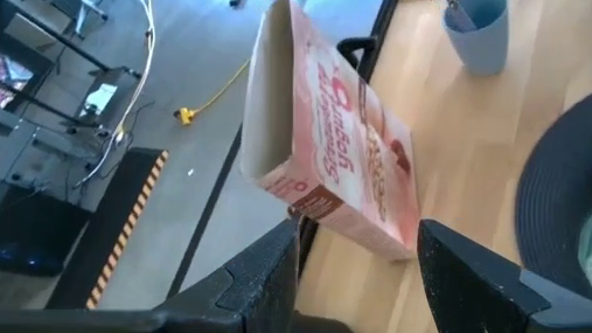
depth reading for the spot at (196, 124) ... 2.47 m.
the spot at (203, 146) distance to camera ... 2.33 m.
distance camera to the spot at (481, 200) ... 0.45 m.
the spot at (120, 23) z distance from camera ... 3.96 m.
